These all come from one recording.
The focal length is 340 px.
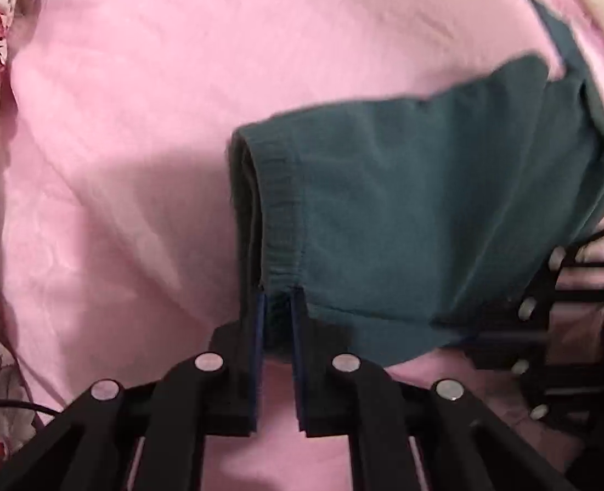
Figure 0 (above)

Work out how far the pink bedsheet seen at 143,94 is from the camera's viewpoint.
16.5 centimetres
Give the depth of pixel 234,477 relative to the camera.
12.4 centimetres
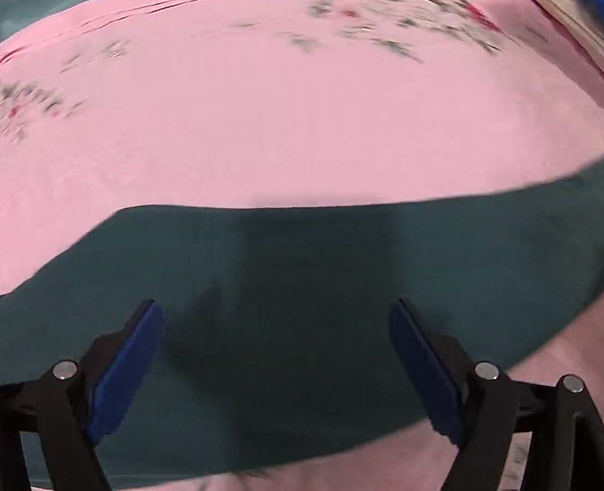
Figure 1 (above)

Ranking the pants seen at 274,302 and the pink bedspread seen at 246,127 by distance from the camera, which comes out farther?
The pink bedspread
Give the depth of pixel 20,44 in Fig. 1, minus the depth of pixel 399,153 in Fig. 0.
13.8 centimetres
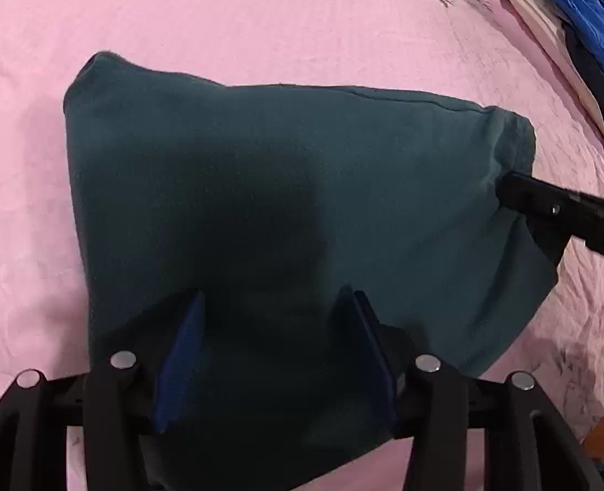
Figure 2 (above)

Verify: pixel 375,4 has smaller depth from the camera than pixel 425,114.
No
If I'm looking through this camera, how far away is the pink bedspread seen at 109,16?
15.8 centimetres
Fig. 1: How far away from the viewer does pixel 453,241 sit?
20.6 centimetres
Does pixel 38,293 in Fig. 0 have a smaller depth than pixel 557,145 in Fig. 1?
Yes
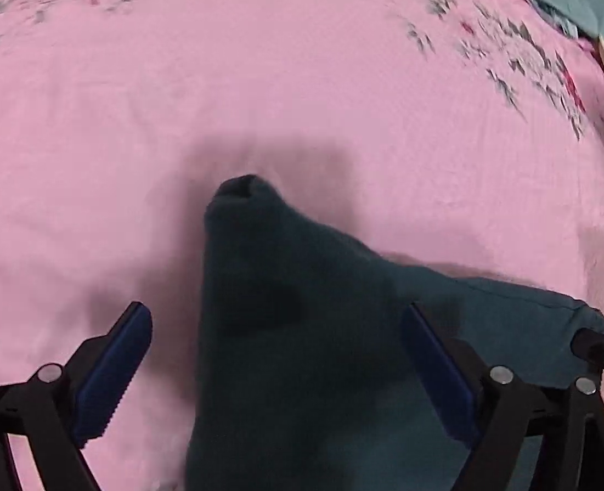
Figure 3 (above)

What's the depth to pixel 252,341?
13.1 centimetres
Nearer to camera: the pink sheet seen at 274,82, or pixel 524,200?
The pink sheet seen at 274,82
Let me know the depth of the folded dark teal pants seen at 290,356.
13.1 centimetres
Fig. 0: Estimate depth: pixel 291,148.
15.2 centimetres
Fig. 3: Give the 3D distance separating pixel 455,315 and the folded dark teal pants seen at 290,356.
8.1 centimetres
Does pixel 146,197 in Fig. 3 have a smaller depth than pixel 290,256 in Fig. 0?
No
